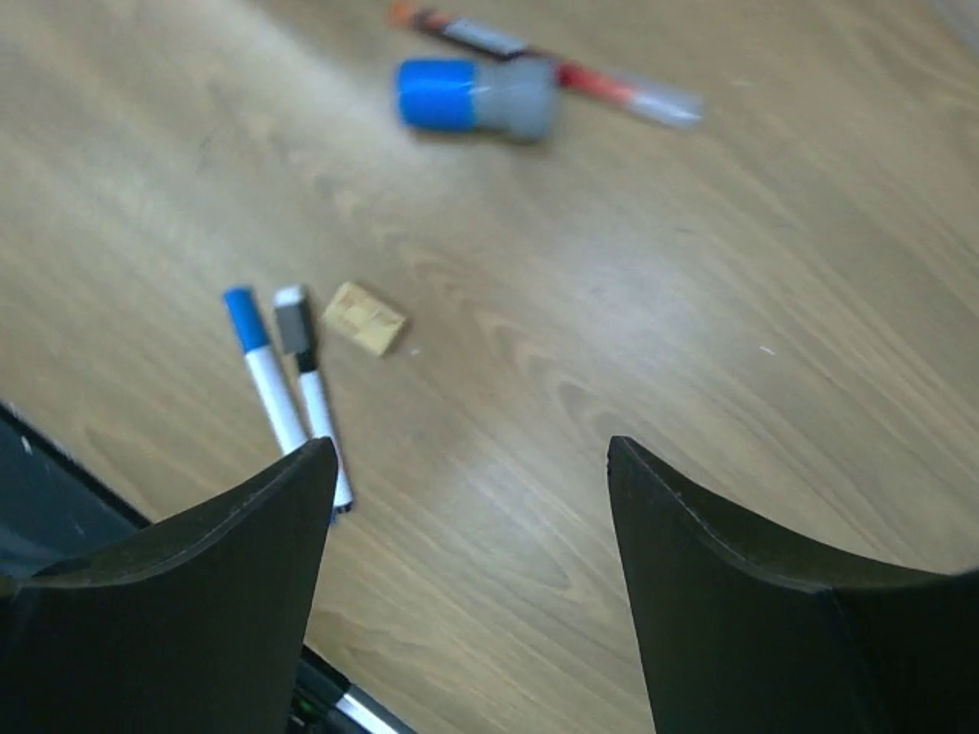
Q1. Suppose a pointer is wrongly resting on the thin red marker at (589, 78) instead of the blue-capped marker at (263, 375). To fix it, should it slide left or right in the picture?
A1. Left

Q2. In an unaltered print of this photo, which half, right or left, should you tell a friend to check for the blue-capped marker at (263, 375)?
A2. Left

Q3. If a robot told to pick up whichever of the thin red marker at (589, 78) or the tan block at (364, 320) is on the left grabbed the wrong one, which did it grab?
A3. The thin red marker

